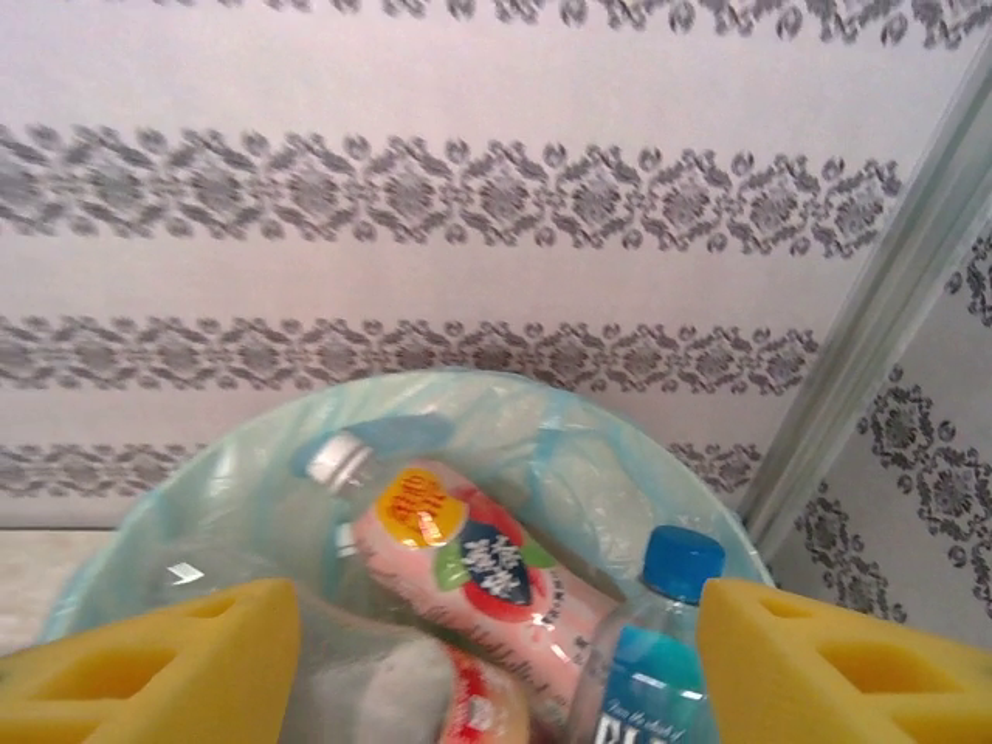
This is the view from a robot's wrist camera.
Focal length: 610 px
[request] Would pulling the white cap at (343, 453) toward the blue cap at (684, 557) mean dragging it to the right in the image?
a: no
b: yes
[reply] b: yes
[request] Which way would you flick the white cap at (343, 453), right or left from the camera's view, to shrink its gap to the blue cap at (684, 557)?
a: right
b: left
[reply] a: right
